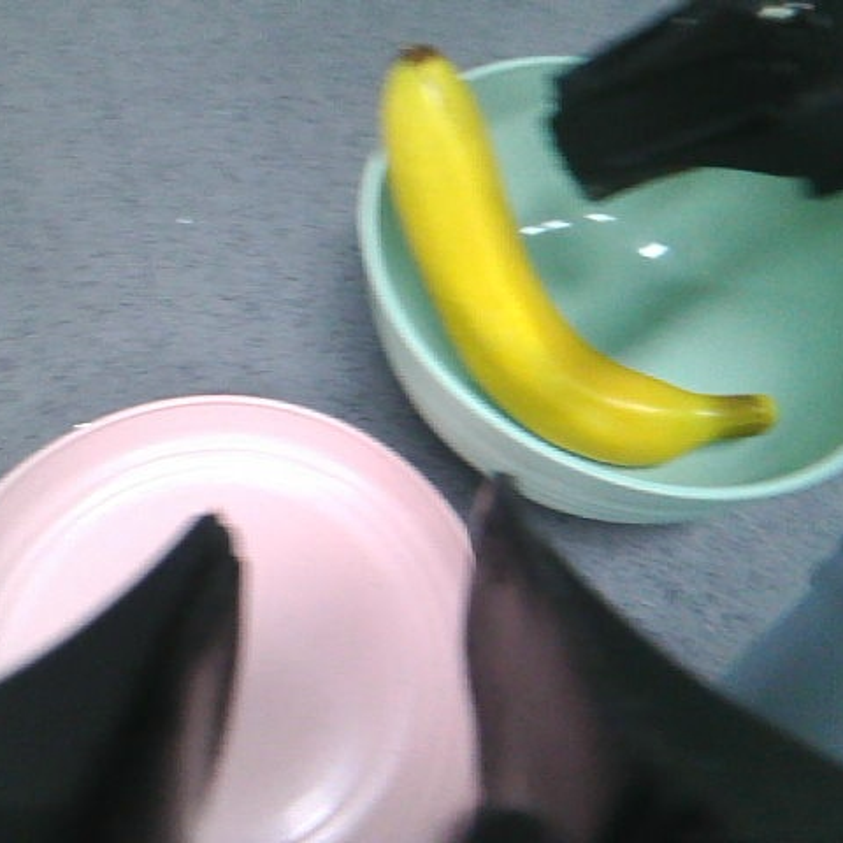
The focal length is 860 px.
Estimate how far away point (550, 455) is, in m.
0.257
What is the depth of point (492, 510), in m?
0.123
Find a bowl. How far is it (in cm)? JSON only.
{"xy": [717, 280], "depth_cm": 37.9}
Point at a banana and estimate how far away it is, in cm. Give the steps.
Position in the image: (585, 403)
Endpoints: (383, 138), (682, 453)
Apparent size = √((682 - 383)² + (453 - 138)²) = 434 px
Physical size ≈ 16.4 cm
Depth = focal length · physical size / apparent size = 860 · 16.4 / 434 = 32.5 cm
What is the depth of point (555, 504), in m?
0.290
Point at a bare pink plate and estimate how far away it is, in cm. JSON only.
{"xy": [350, 733], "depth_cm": 29.7}
